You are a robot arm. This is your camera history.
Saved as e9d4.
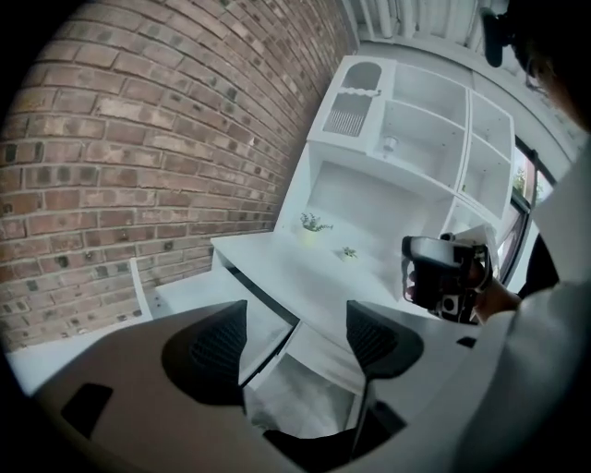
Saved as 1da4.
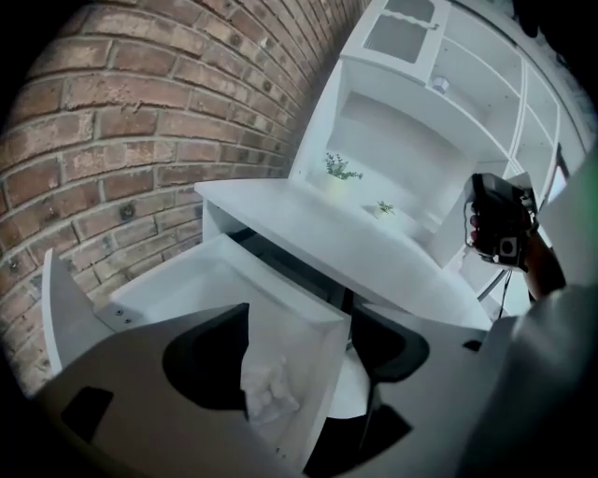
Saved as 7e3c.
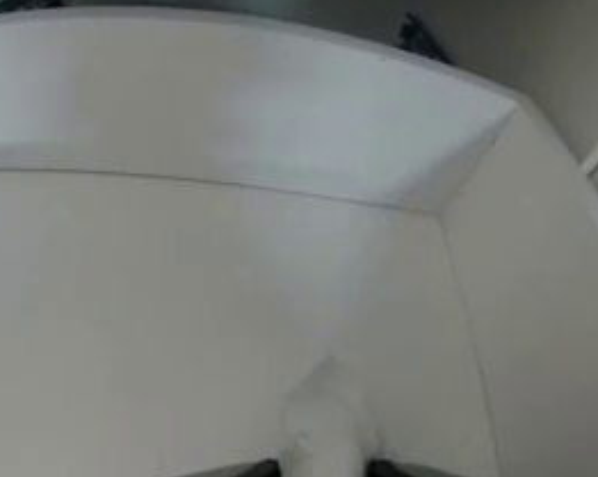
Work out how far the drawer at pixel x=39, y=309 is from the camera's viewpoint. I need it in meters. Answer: 0.123
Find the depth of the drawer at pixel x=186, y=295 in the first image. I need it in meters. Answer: 0.342
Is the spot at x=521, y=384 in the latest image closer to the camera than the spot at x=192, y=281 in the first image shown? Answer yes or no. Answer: yes
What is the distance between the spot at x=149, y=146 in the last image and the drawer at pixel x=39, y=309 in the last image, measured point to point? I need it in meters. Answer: 0.085
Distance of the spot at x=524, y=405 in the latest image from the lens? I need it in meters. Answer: 0.115
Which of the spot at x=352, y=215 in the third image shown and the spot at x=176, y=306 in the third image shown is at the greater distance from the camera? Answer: spot at x=352, y=215 in the third image shown
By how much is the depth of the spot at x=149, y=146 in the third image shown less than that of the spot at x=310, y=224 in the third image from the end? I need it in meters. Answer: 0.634
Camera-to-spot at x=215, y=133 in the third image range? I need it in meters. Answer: 0.152
